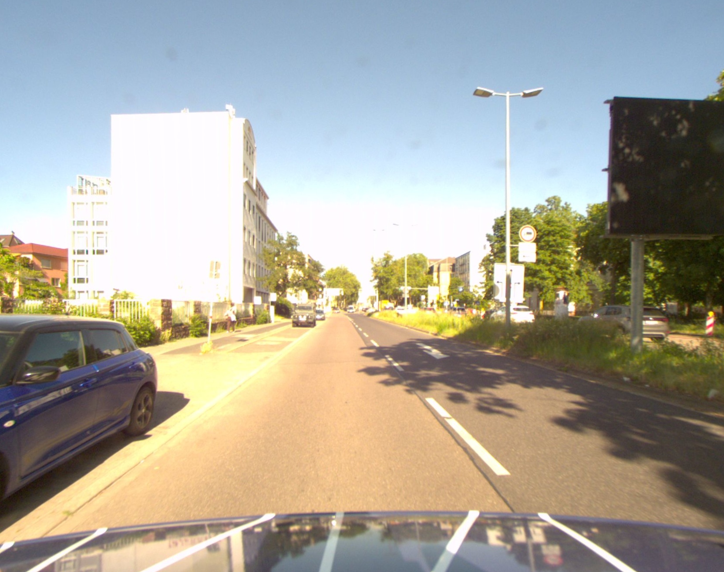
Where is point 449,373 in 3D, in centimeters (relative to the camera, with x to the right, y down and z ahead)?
(206, 212, 954)

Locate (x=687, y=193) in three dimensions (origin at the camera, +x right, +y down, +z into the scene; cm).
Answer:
(641, -180, 841)

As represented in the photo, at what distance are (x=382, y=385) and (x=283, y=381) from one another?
8.06ft

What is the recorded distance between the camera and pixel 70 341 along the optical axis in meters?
3.80

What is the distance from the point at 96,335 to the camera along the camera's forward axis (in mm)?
4303

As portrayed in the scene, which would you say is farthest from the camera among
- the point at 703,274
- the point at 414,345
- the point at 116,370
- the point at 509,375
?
the point at 703,274

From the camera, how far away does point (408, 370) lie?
32.8 feet

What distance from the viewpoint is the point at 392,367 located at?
10.5m

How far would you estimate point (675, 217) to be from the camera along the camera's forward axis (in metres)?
8.35

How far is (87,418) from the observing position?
361 centimetres

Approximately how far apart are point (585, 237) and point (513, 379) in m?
29.3

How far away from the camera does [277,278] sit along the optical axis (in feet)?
161

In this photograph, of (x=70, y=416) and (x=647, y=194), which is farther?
(x=647, y=194)

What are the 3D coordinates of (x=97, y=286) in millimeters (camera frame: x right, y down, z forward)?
(-33378, 163, 48108)

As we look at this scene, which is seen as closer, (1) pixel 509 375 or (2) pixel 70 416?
(2) pixel 70 416

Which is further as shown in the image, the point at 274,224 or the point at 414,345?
the point at 274,224

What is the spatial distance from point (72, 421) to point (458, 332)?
52.2 ft

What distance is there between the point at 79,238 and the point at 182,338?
139 ft

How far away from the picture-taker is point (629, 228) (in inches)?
323

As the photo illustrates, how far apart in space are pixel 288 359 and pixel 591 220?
1302 inches

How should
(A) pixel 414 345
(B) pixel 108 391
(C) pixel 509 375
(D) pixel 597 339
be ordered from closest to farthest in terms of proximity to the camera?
(B) pixel 108 391
(C) pixel 509 375
(D) pixel 597 339
(A) pixel 414 345

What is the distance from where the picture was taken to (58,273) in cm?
7071

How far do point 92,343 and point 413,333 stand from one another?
19743mm
